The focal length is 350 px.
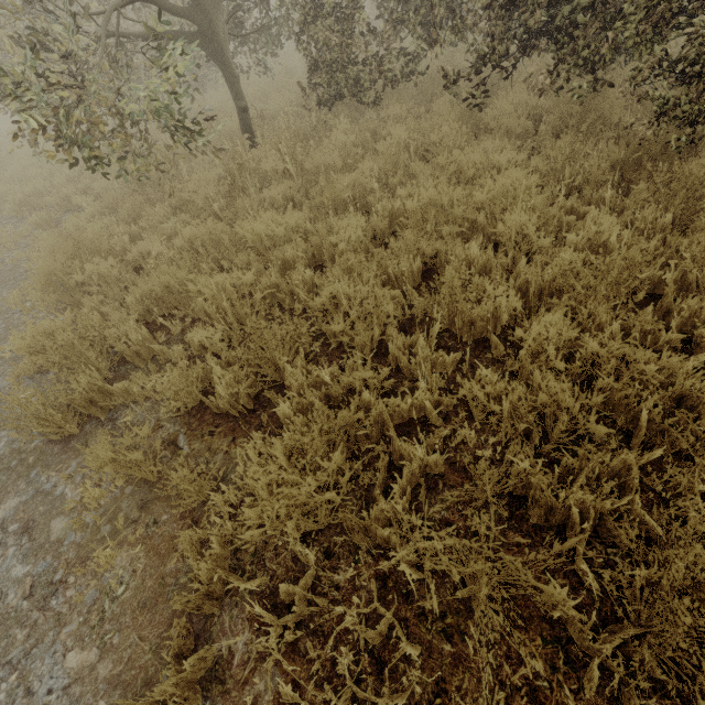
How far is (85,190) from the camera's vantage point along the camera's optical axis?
26.5ft

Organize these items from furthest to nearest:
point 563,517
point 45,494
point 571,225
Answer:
point 571,225 > point 45,494 > point 563,517

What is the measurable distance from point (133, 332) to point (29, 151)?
12973 millimetres

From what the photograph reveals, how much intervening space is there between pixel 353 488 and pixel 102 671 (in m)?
1.73

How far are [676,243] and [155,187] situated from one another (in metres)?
7.84

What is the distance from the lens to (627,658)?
1.66m

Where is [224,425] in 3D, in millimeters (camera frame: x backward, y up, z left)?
(-3039, -632, 1106)

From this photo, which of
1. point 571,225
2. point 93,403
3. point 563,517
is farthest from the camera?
point 571,225

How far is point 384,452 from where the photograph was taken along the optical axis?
2598 mm

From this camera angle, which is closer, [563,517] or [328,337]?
[563,517]

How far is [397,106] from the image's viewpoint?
6.91m

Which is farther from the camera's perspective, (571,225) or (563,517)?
(571,225)

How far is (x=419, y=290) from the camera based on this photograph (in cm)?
380

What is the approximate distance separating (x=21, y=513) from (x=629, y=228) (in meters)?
5.88

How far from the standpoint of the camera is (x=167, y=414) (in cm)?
298

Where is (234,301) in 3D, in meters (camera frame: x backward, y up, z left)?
(-3.61, 0.53, 1.21)

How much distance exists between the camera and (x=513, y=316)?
3010 millimetres

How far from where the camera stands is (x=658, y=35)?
151 inches

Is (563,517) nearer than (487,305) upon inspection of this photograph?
Yes

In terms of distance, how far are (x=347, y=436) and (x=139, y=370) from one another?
2.45 meters

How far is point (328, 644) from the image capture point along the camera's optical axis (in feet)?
6.13

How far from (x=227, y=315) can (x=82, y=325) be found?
1573mm

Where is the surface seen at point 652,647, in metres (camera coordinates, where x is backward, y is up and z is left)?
(-1.58, -1.32, -1.35)
